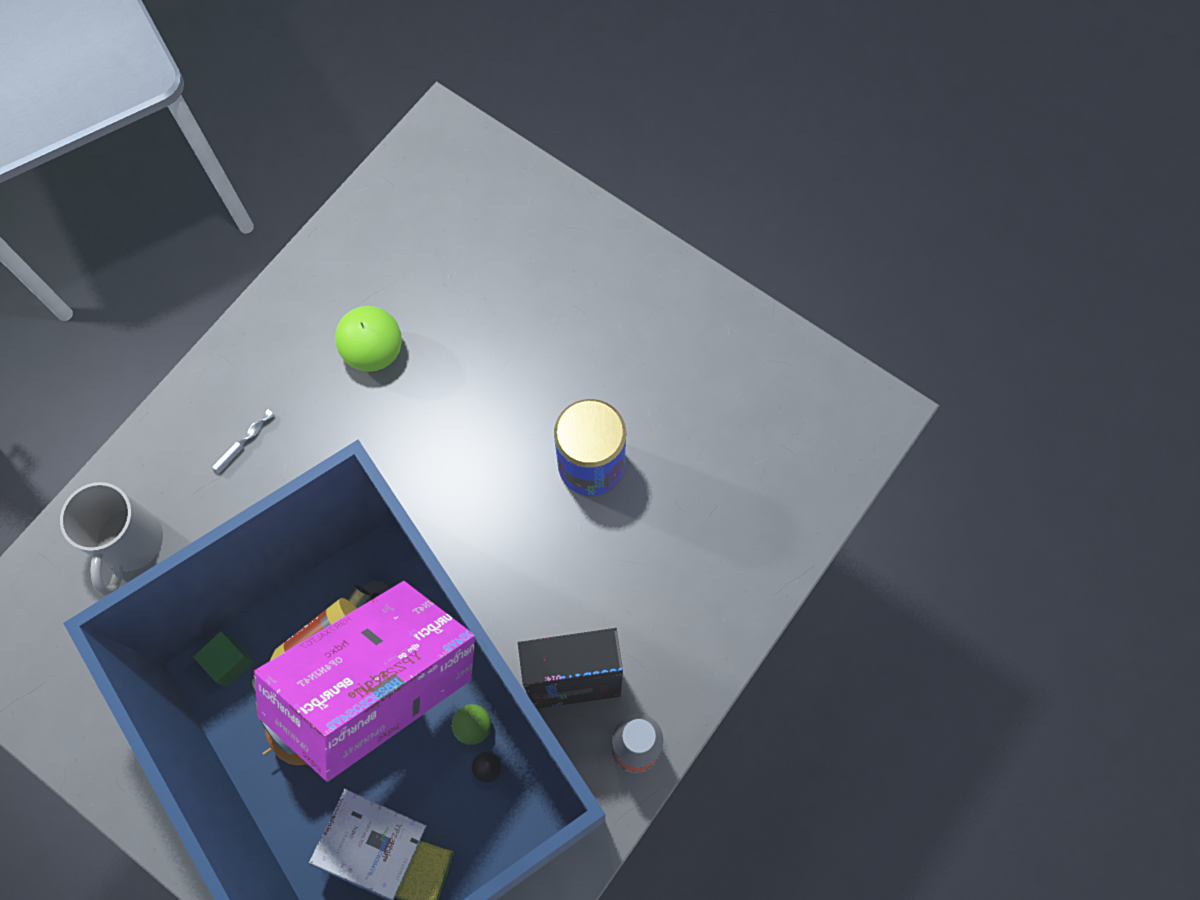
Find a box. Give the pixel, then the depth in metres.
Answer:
(363, 678), 0.983 metres

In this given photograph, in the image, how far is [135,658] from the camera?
115.5cm

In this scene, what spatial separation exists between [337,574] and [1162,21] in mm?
2161

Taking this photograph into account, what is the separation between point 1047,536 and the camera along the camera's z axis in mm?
2150

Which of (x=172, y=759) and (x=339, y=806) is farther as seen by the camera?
(x=339, y=806)

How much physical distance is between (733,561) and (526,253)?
1.430 feet

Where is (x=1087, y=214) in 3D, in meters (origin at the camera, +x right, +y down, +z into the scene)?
(0.959, -0.463, 2.359)

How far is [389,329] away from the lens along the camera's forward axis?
1.315m

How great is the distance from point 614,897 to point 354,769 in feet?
2.917

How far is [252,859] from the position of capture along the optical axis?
110.9 centimetres

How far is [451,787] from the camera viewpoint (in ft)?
3.973

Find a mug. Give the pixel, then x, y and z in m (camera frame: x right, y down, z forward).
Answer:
[103,523], at (-0.538, 0.080, 1.298)

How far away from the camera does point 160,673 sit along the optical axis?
3.966 ft

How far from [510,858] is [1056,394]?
1.498 m

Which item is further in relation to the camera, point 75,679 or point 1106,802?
point 1106,802

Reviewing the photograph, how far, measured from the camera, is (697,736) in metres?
1.229

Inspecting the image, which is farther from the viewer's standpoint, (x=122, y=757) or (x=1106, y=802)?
(x=1106, y=802)

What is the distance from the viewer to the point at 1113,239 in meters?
2.341

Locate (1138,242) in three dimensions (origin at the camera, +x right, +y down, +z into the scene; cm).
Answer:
(105.0, -40.5, 233.9)
